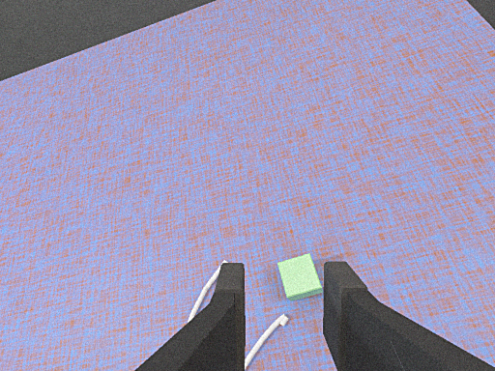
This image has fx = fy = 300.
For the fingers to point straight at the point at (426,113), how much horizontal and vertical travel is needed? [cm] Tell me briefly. Move 18.6cm to the right and 8.7cm up.
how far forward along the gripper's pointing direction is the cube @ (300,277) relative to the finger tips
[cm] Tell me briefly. 15.3cm in the pointing direction.
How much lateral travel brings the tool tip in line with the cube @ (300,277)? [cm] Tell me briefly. I'd say 3.2cm to the right.
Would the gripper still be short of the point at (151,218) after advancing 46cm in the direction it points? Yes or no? no
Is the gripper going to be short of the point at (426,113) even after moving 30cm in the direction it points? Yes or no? no
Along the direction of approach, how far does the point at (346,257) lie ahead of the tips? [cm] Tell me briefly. Around 18.2cm to go.
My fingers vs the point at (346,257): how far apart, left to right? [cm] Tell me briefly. Just about 8.1cm to the right.
